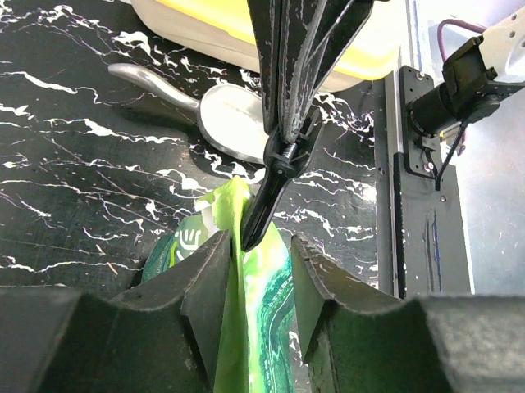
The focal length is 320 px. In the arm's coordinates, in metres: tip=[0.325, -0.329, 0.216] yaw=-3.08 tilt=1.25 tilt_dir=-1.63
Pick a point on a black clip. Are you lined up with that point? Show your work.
Black clip: at (287, 161)
Going straight down, the gripper lands at: (255, 243)
Error right in the image: about 0.010 m
Error up in the image: about 0.038 m
Image right, in the arm's axes = (cos(yaw), sin(yaw)) = (cos(-3.08), sin(-3.08)) = (-0.998, -0.062)
Image up, in the arm's axes = (-sin(yaw), cos(yaw)) = (0.062, -0.998)
Move = error right * image right + error up * image up = 0.010 * (-0.998, -0.062) + 0.038 * (0.062, -0.998) = (-0.008, -0.039) m
Goal = tip + move = (0.325, -0.329) + (-0.008, -0.039) = (0.317, -0.368) m
Distance to move = sqrt((-0.008)^2 + (-0.039)^2) = 0.040 m
Lined up (within 0.02 m)? 0.040 >= 0.02, so no
